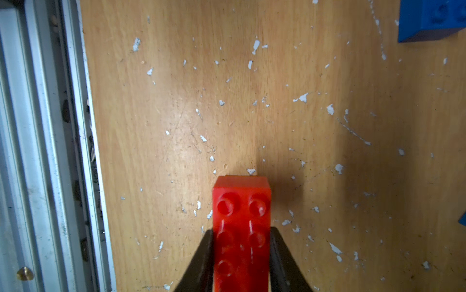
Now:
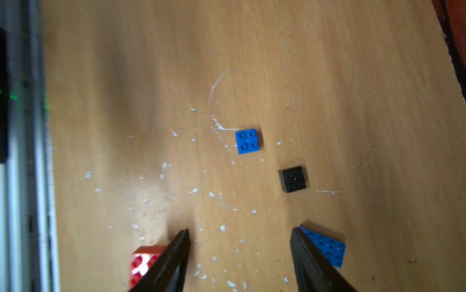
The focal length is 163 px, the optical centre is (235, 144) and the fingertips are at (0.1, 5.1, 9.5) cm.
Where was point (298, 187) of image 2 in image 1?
out of view
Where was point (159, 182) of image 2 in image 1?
[244, 75]
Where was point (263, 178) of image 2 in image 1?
[437, 96]
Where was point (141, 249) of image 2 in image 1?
[219, 180]
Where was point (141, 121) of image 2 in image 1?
out of view
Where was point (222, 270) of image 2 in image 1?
[326, 227]
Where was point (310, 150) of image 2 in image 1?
out of view
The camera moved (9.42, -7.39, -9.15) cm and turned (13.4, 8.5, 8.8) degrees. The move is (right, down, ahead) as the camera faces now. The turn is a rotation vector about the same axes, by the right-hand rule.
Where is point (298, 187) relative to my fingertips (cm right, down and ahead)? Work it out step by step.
Match in image 1: out of view, so can't triangulate
Depth ≈ 23.7 cm
Right of the camera ≈ 9.0 cm
Down from the camera ≈ 5.7 cm
Offset = (right, down, depth) - fingertips = (9.0, 5.7, 23.7) - (0.1, 5.1, 9.5) = (8.9, 0.6, 14.2) cm
Between the fingers? no
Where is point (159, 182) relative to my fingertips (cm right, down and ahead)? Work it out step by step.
Match in image 1: (244, 75)
Lens distortion: small, but non-square pixels can throw off triangulation
Depth ≈ 24.4 cm
Right of the camera ≈ -11.4 cm
Down from the camera ≈ 5.3 cm
Offset = (right, down, depth) - fingertips = (-11.4, 5.3, 24.4) - (0.1, 5.1, 9.5) = (-11.5, 0.2, 14.9) cm
Between the fingers? no
